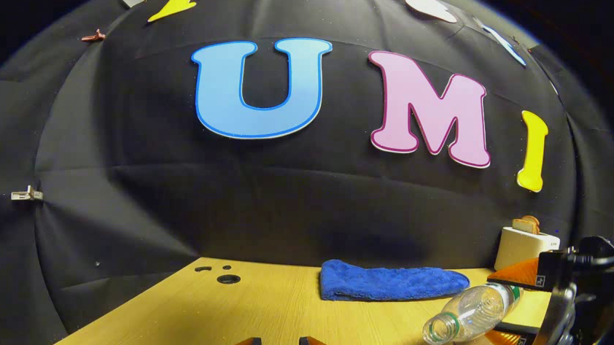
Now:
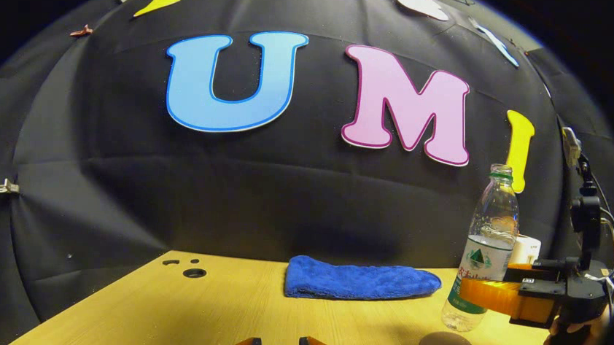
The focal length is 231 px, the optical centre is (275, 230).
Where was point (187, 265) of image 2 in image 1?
[219, 271]
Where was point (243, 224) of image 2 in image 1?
[276, 229]
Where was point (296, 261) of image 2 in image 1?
[329, 265]
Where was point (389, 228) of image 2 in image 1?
[418, 231]
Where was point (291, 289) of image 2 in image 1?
[327, 292]
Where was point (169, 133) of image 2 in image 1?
[199, 140]
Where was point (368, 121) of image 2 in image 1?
[395, 126]
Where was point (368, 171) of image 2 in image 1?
[397, 176]
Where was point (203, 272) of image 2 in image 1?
[237, 278]
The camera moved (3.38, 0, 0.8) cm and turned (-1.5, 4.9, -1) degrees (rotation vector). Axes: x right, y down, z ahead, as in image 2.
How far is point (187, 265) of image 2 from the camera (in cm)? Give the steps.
Match in image 1: (219, 271)
Lens distortion: too large to triangulate
Depth by eye ≈ 56.6 cm
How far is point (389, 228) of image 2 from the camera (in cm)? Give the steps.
Match in image 1: (418, 231)
Lens distortion: too large to triangulate
Depth by eye ≈ 53.0 cm
